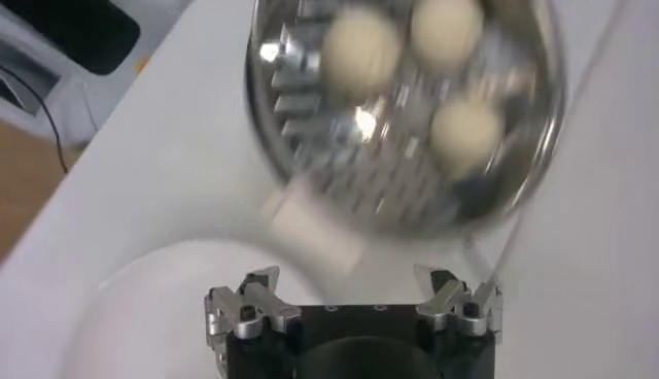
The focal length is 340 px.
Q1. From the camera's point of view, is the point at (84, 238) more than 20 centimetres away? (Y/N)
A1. Y

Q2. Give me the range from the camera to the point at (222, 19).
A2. ~44.4 centimetres

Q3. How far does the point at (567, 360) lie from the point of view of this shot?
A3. ~46.8 centimetres

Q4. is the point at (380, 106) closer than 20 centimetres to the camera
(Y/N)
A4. N

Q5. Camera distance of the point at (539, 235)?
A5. ~55.2 centimetres

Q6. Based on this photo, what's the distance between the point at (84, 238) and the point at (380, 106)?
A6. ~37.3 centimetres

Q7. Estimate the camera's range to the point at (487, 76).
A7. ~35.4 centimetres

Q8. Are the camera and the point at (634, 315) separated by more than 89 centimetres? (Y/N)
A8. N

